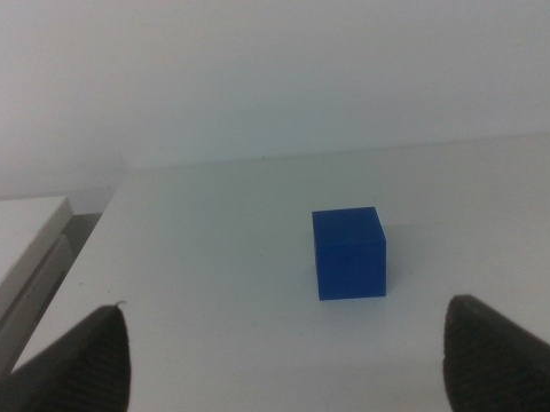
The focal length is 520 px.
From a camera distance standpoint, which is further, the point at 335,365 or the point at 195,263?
the point at 195,263

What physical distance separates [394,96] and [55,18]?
383mm

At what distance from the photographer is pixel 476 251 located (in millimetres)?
431

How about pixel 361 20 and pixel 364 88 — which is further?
pixel 364 88

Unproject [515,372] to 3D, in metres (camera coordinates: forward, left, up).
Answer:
(0.087, -0.040, -0.028)

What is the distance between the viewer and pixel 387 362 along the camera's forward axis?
0.342m

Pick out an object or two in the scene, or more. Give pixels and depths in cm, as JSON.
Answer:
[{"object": "blue cube", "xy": [348, 252], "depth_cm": 37.3}]

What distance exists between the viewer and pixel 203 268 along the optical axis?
0.455 m

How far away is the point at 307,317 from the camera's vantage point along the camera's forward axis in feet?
1.269

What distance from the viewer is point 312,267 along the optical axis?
43.9 centimetres

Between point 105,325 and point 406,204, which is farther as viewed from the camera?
point 406,204

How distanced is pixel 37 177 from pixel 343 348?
479 mm

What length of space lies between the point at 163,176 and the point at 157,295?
23.3 centimetres

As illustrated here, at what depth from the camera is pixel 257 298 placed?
0.413 m

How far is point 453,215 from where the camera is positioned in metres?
0.482

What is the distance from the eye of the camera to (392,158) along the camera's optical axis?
1.973ft

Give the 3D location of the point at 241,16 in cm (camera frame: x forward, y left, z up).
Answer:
(55.6, 3.6, 20.3)

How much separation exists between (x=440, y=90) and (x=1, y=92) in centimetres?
50.4
